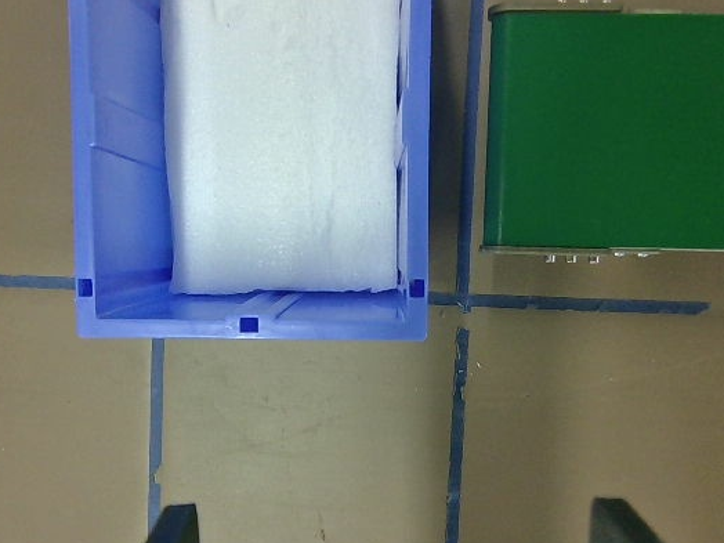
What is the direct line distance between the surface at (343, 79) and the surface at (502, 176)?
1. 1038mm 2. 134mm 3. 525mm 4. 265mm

2.

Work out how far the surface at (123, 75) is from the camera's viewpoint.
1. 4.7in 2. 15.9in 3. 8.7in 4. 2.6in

2.

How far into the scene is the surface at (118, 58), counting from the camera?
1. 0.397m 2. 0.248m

1.

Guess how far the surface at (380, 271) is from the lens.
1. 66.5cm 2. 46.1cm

2.

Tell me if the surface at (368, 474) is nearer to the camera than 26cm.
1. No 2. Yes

1.

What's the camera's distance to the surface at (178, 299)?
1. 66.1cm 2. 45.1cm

2.

